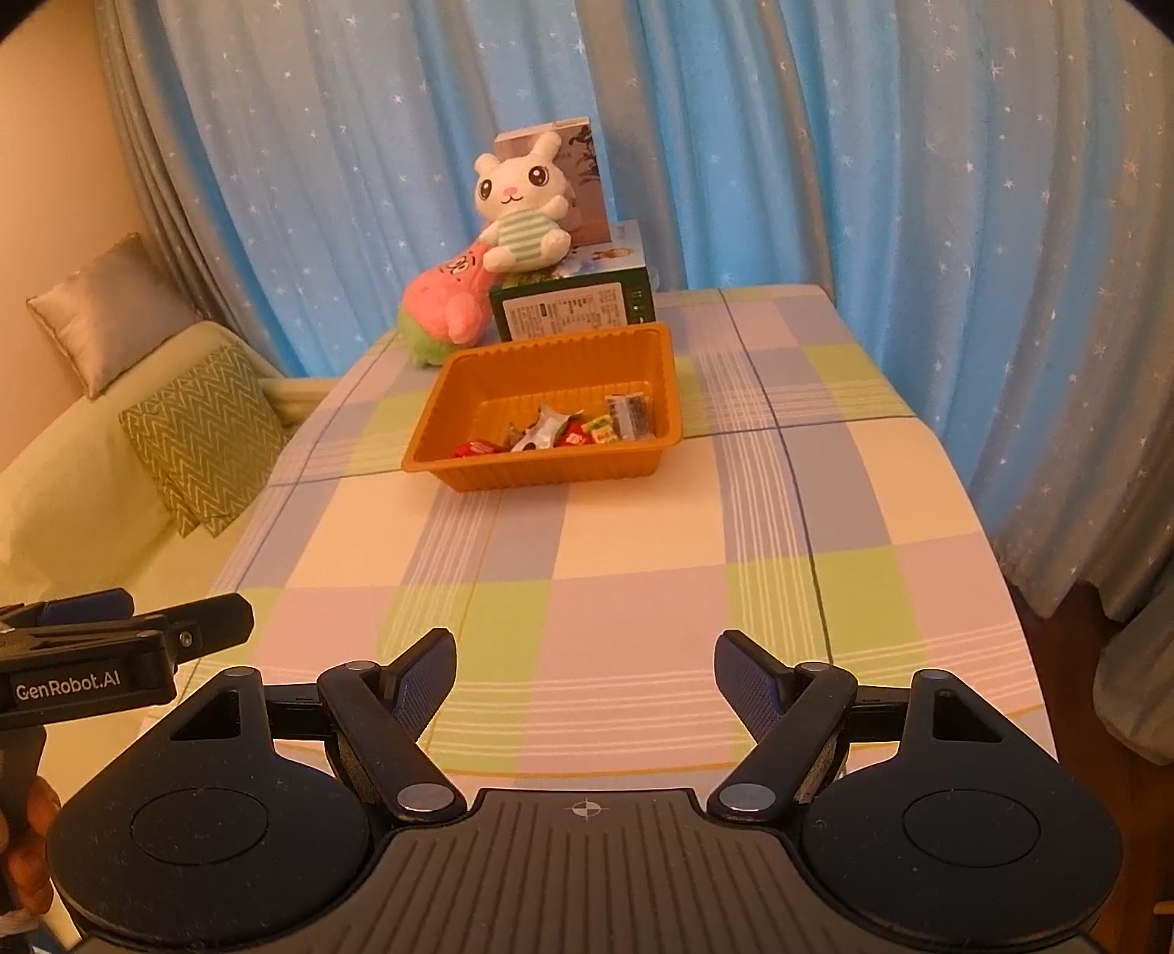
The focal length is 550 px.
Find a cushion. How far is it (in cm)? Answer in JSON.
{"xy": [210, 439], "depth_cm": 116.4}
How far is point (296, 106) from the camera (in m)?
0.877
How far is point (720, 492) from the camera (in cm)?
51.1
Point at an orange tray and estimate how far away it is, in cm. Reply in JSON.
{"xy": [491, 389], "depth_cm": 68.0}
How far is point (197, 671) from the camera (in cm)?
45.1
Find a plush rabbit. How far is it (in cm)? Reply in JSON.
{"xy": [519, 194], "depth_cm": 61.3}
